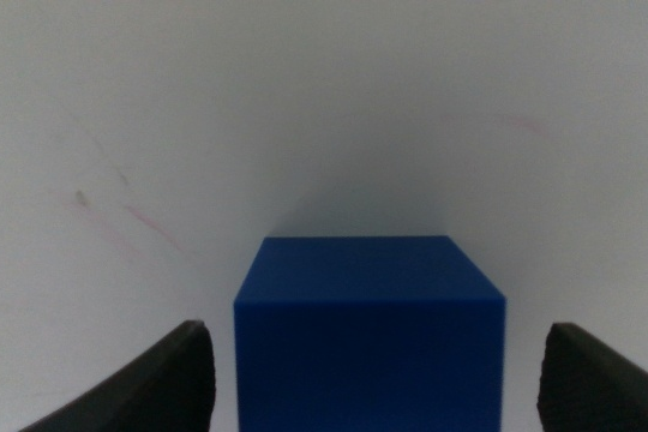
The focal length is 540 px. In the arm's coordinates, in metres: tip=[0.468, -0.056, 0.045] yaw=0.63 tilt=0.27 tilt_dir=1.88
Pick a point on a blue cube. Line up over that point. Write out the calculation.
Blue cube: at (369, 330)
Spot straight below the gripper: (375, 365)
Gap right in the image ≈ -0.003 m
Gap up in the image ≈ 0.012 m
Image right, in the arm's axes = (cos(yaw), sin(yaw)) = (cos(0.63), sin(0.63)) = (0.808, 0.589)
Image up, in the arm's axes = (-sin(yaw), cos(yaw)) = (-0.589, 0.808)
Move = gap right · image right + gap up · image up = -0.003 · (0.808, 0.589) + 0.012 · (-0.589, 0.808) = (-0.009, 0.008) m
Goal = tip + move = (0.468, -0.056) + (-0.009, 0.008) = (0.459, -0.048) m
Distance to move = √((-0.009)² + 0.008²) = 0.012 m
Already lined up (within 0.02 m)? 0.012 < 0.02, so yes
